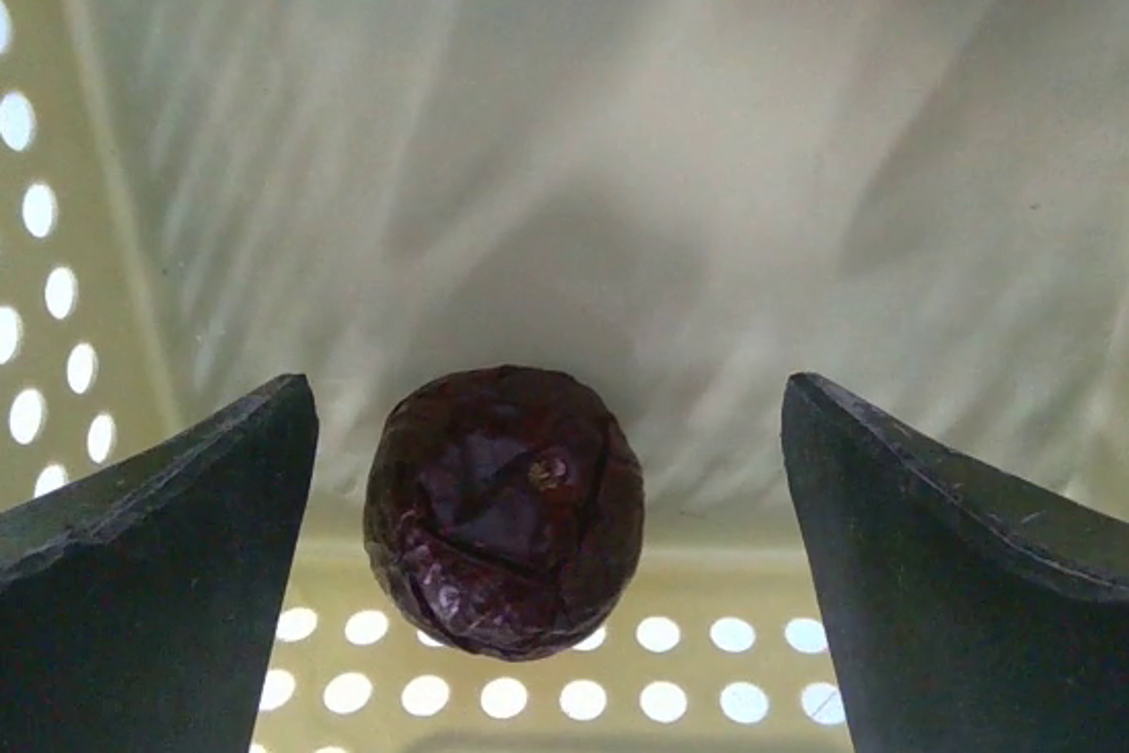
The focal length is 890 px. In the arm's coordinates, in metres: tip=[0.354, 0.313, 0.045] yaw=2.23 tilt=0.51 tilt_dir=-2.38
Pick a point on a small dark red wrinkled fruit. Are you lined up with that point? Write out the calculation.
Small dark red wrinkled fruit: at (504, 511)
Going straight down, the gripper lands at: (554, 330)
Offset right in the picture ≈ -0.006 m
Offset up in the picture ≈ -0.016 m
Picture right, in the arm's axes = (cos(yaw), sin(yaw)) = (cos(2.23), sin(2.23)) = (-0.612, 0.790)
Picture up, in the arm's axes = (-sin(yaw), cos(yaw)) = (-0.790, -0.612)
Move = offset right · picture right + offset up · picture up = -0.006 · (-0.612, 0.790) + (-0.016) · (-0.790, -0.612) = (0.016, 0.005) m
Goal = tip + move = (0.354, 0.313) + (0.016, 0.005) = (0.370, 0.318) m
Length of the move = √(0.016² + 0.005²) = 0.017 m
Lined up (within 0.02 m)? 0.017 < 0.02, so yes
